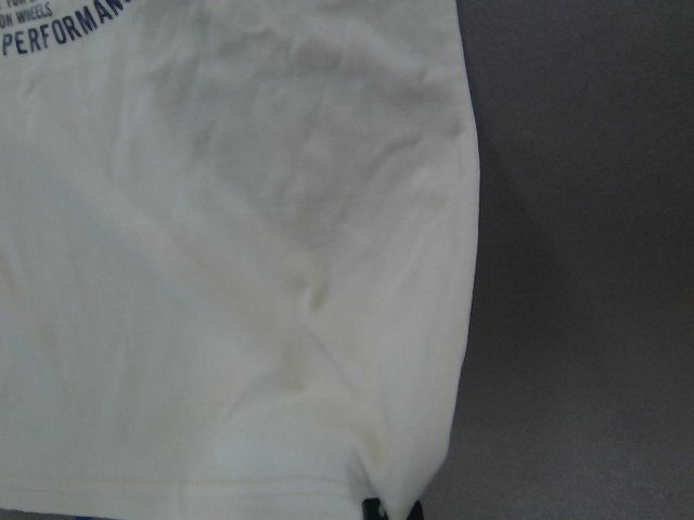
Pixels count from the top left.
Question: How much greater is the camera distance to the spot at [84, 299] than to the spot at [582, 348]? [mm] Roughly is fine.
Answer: 41 mm

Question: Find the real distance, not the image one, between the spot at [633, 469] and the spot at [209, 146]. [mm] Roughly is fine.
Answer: 222 mm

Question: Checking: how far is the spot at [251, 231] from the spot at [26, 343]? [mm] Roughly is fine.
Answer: 134 mm

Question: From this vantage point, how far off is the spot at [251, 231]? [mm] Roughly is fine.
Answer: 221 mm

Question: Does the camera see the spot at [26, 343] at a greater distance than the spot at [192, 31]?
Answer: yep

